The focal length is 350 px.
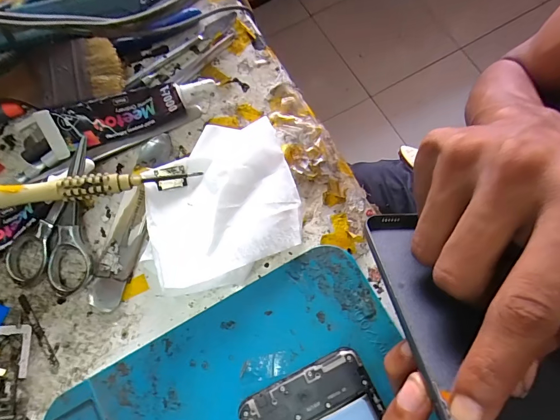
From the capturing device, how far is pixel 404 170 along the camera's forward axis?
1.687ft

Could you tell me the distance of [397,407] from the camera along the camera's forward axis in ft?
0.416

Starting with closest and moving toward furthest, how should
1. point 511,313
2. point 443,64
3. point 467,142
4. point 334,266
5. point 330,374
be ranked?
point 511,313 → point 467,142 → point 330,374 → point 334,266 → point 443,64

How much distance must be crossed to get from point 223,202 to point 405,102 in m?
1.210

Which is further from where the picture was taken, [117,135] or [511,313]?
[117,135]

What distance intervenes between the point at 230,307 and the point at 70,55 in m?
0.195

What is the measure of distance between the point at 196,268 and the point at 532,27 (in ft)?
5.065

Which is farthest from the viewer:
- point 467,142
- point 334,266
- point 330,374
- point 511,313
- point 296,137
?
point 296,137

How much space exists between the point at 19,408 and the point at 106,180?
0.135 metres

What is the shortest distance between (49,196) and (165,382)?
0.409 ft

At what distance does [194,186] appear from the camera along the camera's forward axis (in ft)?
0.711

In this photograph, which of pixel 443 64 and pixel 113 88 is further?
pixel 443 64

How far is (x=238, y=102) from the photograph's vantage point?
0.793ft

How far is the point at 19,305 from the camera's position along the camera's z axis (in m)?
0.207

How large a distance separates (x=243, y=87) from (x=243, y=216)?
0.322ft

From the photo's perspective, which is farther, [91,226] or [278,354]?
[91,226]

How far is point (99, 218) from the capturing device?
8.70 inches

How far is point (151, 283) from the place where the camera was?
0.210 meters

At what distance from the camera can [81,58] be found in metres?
0.229

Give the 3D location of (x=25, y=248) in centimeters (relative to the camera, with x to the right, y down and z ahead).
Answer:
(-15.9, 2.4, 21.6)

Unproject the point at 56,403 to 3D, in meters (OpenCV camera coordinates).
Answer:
(-0.124, 0.107, 0.192)

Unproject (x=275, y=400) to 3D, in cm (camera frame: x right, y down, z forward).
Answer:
(-0.3, 10.2, 18.6)

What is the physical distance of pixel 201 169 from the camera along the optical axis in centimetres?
21.6
